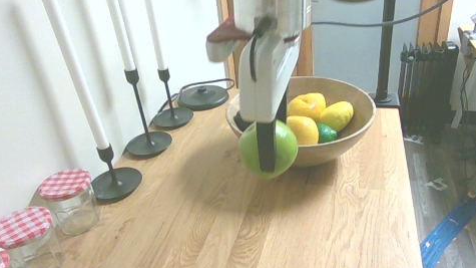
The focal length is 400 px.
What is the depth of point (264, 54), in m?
0.389
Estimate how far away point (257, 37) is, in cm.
38.0
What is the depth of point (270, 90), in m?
0.396
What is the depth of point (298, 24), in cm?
42.9
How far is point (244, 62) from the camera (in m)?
0.392
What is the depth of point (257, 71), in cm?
38.8
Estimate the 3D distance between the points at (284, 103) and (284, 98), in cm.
0.8
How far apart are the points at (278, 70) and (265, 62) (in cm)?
4.5
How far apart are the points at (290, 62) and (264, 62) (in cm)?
11.4
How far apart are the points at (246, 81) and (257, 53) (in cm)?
3.2
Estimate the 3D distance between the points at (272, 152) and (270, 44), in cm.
15.1
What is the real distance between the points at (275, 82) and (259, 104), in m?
0.028
